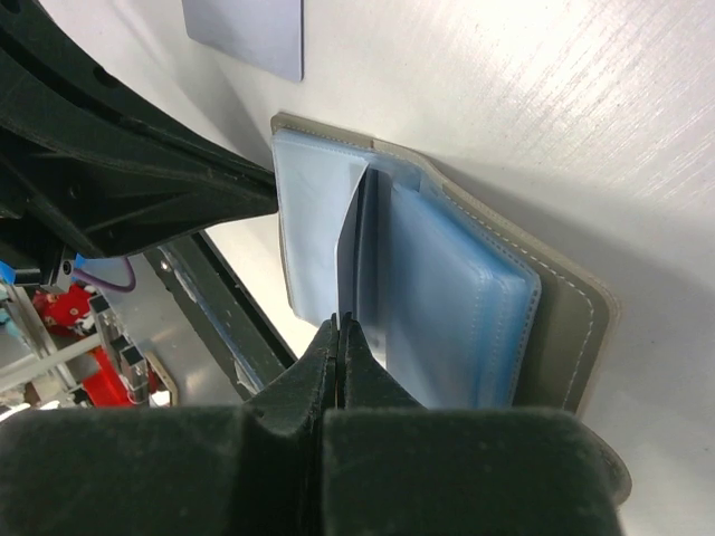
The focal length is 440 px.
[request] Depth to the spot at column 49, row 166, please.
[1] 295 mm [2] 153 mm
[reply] 2
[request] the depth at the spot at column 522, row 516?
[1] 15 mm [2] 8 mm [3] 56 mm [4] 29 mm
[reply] 4
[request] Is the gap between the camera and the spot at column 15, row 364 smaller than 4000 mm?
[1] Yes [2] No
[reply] 1
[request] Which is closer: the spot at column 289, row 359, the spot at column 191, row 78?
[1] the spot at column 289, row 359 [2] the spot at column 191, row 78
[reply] 2
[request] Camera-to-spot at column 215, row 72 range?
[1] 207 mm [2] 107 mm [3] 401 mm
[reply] 1
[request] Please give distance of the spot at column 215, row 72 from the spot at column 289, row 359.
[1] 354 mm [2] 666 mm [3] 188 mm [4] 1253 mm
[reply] 3
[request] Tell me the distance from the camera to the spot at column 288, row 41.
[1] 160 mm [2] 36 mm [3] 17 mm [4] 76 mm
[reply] 1
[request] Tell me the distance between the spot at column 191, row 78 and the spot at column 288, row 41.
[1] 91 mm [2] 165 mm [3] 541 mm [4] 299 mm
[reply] 1
